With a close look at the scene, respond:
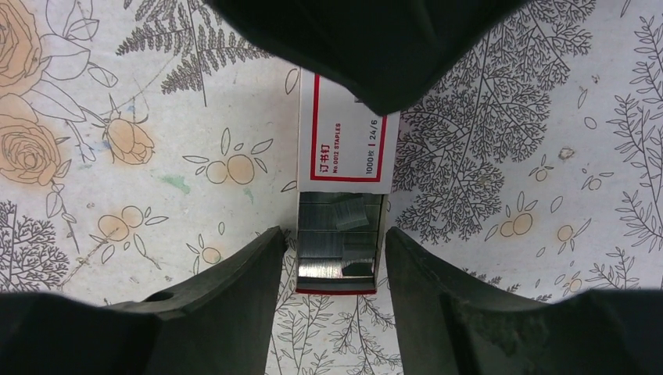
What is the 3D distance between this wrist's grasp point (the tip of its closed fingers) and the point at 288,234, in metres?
0.020

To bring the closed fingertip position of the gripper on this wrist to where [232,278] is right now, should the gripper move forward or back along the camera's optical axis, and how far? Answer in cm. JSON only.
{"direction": "back", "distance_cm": 6.3}

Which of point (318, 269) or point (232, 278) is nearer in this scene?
point (232, 278)

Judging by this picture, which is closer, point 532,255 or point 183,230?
point 183,230

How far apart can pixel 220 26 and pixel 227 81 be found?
19 mm

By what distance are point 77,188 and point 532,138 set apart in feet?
0.633

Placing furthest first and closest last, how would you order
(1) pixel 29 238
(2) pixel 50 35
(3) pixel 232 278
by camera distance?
(1) pixel 29 238 → (2) pixel 50 35 → (3) pixel 232 278

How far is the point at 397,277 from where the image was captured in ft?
0.371

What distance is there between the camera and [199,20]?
121mm

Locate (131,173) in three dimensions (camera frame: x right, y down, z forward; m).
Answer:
(-0.082, -0.007, 0.136)

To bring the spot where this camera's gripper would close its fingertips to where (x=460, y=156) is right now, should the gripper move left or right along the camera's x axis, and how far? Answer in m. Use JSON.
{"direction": "right", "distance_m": 0.055}

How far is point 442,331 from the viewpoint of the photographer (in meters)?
0.067

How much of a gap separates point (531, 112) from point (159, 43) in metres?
0.151

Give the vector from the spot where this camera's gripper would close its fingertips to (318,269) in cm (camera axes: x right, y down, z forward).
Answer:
(-0.6, 1.6, -0.4)

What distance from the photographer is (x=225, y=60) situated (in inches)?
4.97

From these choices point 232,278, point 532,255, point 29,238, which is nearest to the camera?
point 232,278

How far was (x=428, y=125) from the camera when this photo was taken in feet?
0.463

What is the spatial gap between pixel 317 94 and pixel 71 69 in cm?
9.1

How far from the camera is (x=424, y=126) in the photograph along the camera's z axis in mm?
141

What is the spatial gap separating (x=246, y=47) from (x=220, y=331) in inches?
3.94

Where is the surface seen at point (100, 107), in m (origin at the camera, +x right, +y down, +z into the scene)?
(-0.089, -0.032, 0.127)

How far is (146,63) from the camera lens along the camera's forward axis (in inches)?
4.88

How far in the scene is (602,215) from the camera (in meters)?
0.164

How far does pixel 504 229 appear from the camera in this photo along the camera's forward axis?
0.528 feet

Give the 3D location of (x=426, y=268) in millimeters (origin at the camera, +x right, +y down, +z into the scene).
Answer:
(25, 21, 93)

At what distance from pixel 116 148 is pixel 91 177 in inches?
0.66

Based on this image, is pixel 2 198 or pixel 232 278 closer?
pixel 232 278
